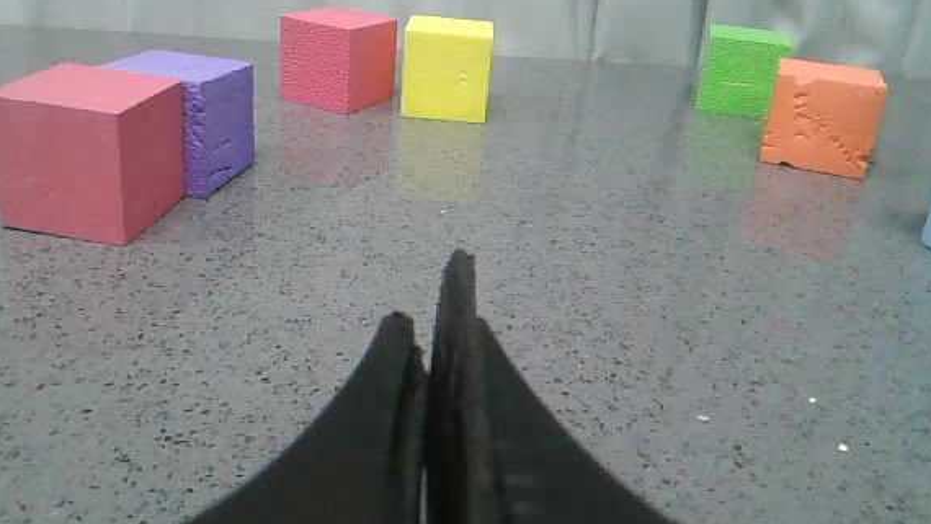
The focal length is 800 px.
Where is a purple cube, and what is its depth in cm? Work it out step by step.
Location: (218, 84)
Opposite edges: (168, 50), (244, 168)
Size in the image = √((244 − 168)² + (168 − 50)²) = 140 px
True size ≈ 7.5 cm
Distance from the camera = focal length × true size / size in the image = 800 × 7.5 / 140 = 42.9 cm
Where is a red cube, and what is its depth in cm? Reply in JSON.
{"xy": [87, 137], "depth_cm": 33.4}
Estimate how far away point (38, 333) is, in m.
0.285
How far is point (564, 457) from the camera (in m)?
0.076
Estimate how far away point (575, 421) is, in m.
0.261
